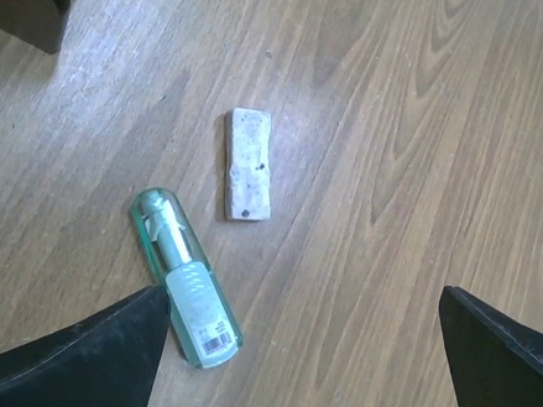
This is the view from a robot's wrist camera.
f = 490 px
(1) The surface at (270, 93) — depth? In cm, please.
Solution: 26.3cm
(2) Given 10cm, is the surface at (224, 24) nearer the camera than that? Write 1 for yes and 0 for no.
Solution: 0
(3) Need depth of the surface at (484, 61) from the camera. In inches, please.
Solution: 13.3in
